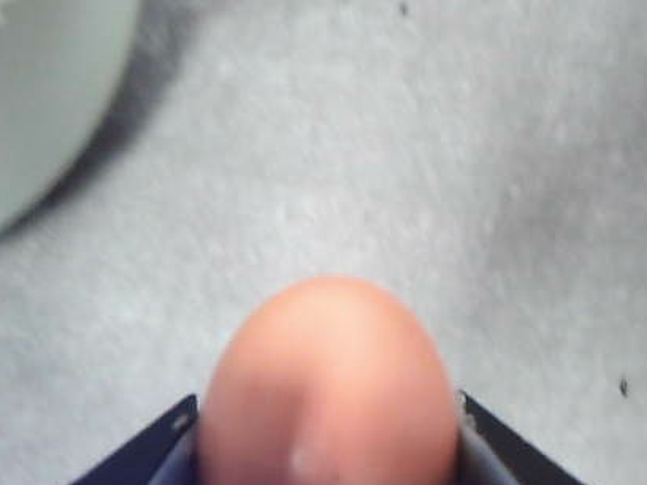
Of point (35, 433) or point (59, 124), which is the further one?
point (35, 433)

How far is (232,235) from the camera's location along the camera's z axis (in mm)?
285

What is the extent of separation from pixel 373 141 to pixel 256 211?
0.054m

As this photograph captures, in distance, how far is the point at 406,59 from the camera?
28.3 cm

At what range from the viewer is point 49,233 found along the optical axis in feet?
0.976

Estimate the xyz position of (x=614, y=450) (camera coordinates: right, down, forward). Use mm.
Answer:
(103, 74, 251)

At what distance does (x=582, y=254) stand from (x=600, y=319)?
0.024 m

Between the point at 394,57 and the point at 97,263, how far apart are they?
145 millimetres

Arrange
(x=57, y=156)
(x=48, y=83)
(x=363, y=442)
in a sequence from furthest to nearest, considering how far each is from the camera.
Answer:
(x=57, y=156)
(x=48, y=83)
(x=363, y=442)

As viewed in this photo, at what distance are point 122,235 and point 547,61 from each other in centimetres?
18.0

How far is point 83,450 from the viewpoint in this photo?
282 mm

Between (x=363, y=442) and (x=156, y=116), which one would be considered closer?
(x=363, y=442)

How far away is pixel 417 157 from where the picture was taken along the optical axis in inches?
10.90

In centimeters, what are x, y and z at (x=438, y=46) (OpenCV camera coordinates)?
(4.5, -7.6, 28.2)

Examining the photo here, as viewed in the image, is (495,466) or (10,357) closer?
(495,466)

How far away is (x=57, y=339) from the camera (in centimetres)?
29.0

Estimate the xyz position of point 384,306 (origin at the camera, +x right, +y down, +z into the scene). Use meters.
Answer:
(0.010, 0.011, 0.118)

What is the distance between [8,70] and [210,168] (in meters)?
0.091

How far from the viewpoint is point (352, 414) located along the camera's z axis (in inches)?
3.87

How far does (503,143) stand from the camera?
272 millimetres

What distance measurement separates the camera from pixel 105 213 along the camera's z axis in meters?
0.295

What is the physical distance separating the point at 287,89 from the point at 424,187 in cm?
6.8

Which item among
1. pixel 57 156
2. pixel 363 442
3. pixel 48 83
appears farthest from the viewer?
pixel 57 156
